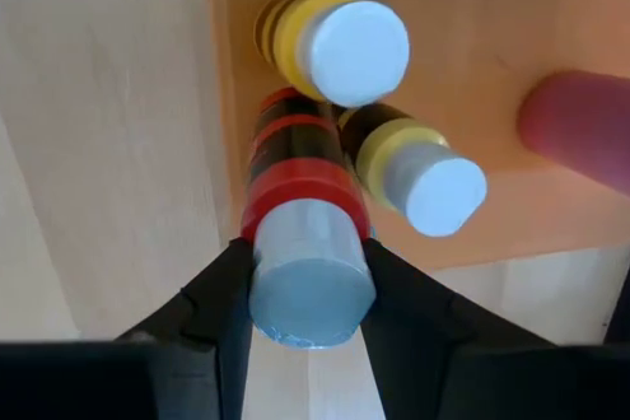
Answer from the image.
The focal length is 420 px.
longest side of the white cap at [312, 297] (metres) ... 0.034
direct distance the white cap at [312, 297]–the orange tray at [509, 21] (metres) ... 0.201
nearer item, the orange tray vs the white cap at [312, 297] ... white cap
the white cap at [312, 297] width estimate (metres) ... 0.023
